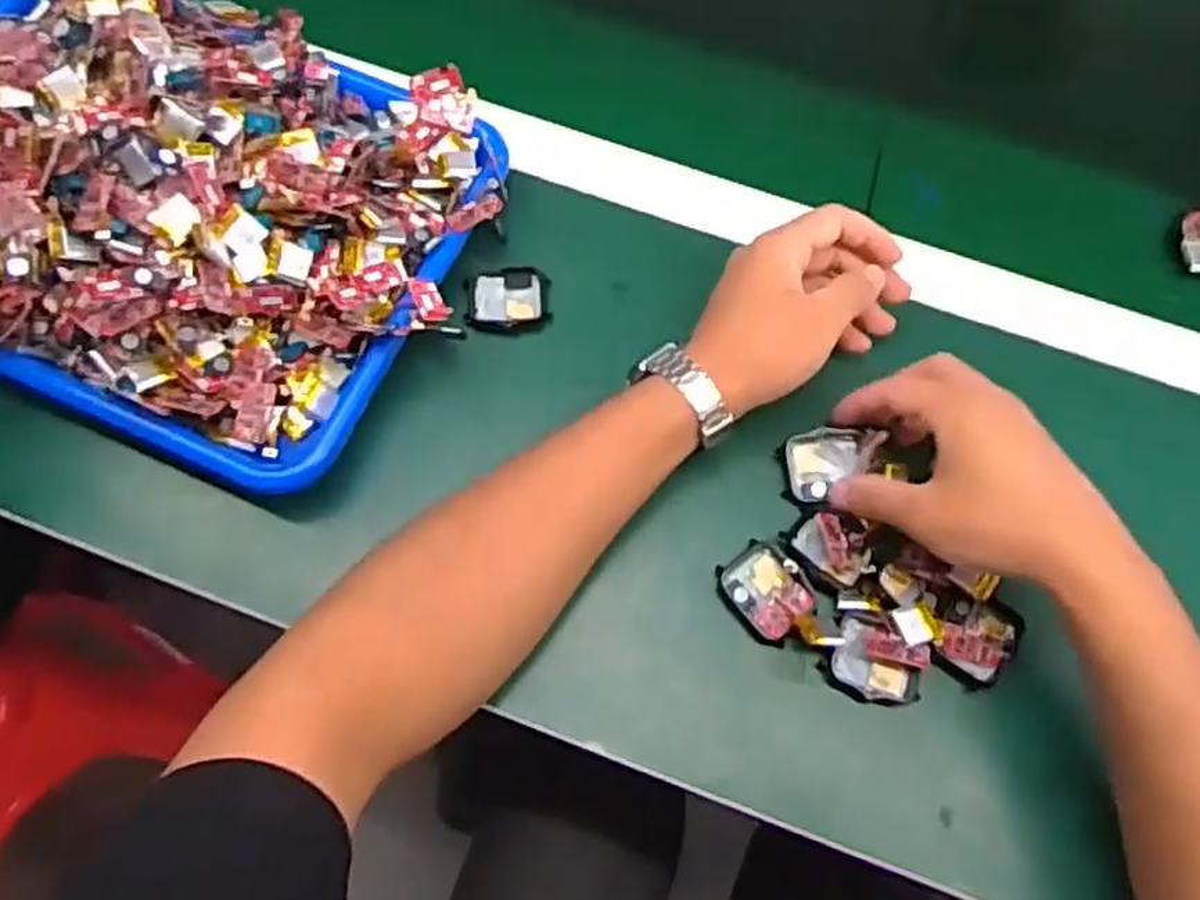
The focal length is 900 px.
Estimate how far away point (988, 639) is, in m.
0.441
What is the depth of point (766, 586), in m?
0.451
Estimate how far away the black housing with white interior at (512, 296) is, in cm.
51.6
